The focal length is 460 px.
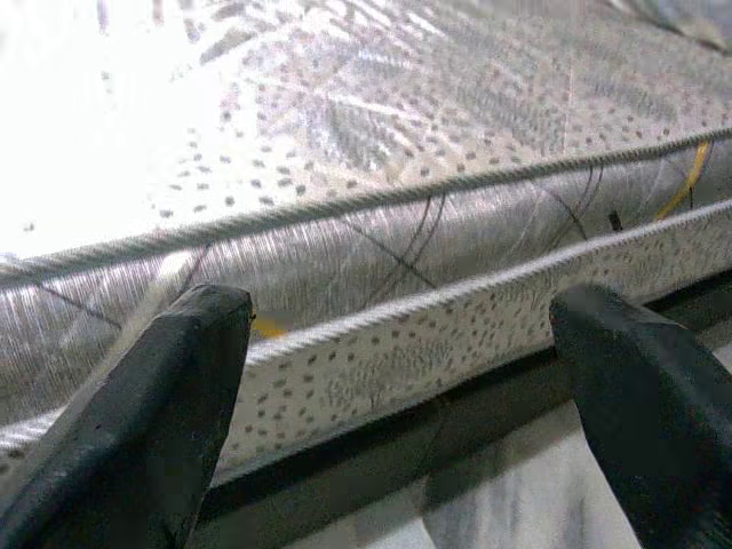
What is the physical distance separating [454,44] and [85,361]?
43.3 cm

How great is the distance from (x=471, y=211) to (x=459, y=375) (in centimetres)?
16.9

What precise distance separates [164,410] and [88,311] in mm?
164

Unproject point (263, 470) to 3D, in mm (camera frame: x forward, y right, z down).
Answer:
(349, -76, 150)

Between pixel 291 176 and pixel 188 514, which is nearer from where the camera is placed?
pixel 188 514

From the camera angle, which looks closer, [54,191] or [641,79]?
[54,191]

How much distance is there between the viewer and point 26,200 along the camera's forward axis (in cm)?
22.3

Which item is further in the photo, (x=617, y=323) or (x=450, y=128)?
(x=450, y=128)

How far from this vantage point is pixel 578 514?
0.569 metres

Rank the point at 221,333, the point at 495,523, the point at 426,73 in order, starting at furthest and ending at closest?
the point at 495,523 > the point at 426,73 > the point at 221,333

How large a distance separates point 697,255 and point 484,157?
332 mm

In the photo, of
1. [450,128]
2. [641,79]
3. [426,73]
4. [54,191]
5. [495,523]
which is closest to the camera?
[54,191]

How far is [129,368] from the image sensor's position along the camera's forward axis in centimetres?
6.4

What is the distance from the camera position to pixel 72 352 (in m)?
0.201

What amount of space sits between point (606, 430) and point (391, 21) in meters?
0.516

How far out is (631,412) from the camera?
2.90 inches

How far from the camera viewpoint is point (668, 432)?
0.215 feet

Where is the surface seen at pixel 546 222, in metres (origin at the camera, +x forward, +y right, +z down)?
(0.314, 0.121, -0.032)

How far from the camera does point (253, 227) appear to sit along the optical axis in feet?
0.759

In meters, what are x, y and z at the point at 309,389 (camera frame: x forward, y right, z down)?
(0.289, -0.035, 0.074)

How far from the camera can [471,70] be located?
42.0 centimetres

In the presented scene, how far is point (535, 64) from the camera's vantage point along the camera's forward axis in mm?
456

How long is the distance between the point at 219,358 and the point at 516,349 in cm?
37.6
